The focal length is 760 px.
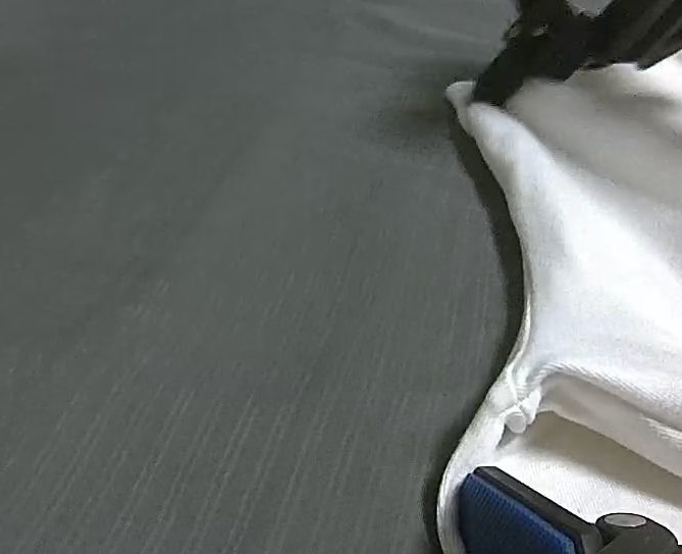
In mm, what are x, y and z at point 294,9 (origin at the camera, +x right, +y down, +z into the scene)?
(-26, -169, 466)

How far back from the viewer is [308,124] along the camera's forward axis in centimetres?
31.4

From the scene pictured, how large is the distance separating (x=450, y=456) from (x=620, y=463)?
39 mm

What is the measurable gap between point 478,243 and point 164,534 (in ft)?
0.448

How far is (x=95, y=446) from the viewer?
0.167 metres

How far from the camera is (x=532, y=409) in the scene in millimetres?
165

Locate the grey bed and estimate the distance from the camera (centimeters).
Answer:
(61,217), 25.5 centimeters

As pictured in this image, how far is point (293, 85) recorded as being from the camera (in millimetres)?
352

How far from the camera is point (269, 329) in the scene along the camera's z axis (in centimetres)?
20.4

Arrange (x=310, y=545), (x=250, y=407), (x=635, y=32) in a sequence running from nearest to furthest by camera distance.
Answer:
1. (x=310, y=545)
2. (x=250, y=407)
3. (x=635, y=32)

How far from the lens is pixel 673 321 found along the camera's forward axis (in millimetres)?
194

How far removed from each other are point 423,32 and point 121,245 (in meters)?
0.250

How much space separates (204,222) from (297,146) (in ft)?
0.209

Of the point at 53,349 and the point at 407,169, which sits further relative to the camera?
the point at 407,169

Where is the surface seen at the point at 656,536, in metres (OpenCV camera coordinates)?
(0.046, 0.036, 0.099)

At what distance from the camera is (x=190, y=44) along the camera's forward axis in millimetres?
417

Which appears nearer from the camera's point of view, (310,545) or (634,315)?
(310,545)

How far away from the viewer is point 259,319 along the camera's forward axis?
0.682 feet
